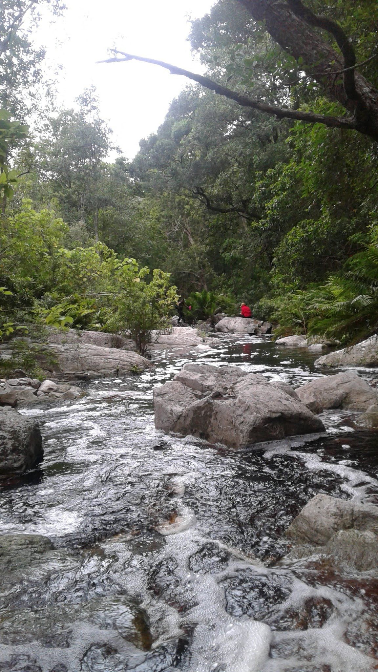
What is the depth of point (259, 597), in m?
2.40
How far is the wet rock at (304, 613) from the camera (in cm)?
220.1
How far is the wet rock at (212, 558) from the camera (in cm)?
277.7
